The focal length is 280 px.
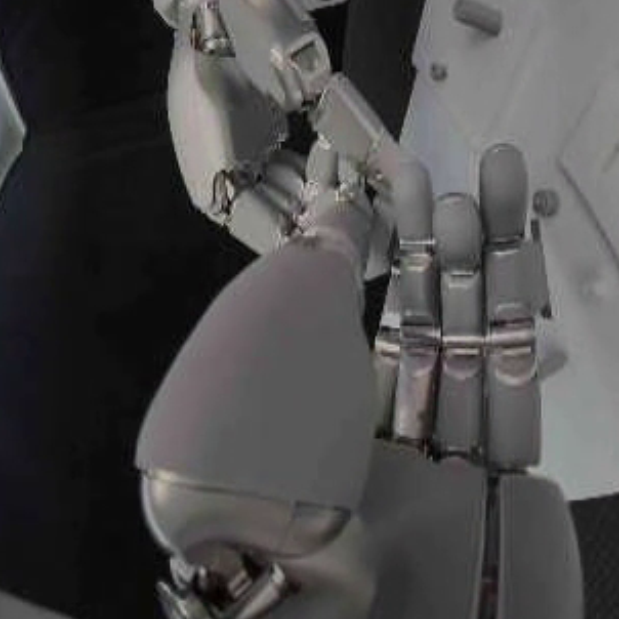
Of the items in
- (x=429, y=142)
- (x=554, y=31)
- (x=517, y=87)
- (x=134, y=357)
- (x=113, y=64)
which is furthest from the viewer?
(x=113, y=64)

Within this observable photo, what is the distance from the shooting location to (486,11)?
0.393 feet

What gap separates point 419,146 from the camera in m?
0.31

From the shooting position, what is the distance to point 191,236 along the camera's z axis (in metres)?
0.84

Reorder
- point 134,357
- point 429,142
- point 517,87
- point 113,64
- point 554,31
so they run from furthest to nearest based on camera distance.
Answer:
point 113,64 > point 134,357 > point 429,142 > point 517,87 > point 554,31

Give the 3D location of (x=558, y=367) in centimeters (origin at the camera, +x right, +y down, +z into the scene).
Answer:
(16.5, 3.6, 14.2)

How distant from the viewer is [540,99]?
123 mm

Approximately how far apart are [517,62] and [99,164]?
137.8 centimetres

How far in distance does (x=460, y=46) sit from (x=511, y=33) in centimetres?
6.3

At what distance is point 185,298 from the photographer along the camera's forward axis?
76.3cm

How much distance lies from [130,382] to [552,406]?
0.82 meters

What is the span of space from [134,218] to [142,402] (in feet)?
1.71

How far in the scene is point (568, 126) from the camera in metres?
0.11

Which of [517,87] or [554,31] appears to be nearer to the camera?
[554,31]

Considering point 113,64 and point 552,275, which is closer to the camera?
point 552,275

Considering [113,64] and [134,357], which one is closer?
[134,357]

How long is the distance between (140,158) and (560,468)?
133.8cm

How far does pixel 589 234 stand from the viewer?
0.363 feet

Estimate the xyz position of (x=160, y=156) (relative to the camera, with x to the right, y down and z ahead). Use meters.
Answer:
(-0.607, -0.472, 0.981)

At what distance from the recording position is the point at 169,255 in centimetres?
81.3

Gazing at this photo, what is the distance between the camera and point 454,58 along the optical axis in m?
0.19

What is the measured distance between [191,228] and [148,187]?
272 millimetres

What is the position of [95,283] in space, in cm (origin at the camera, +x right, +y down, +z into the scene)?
(-68.3, -4.9, 75.5)
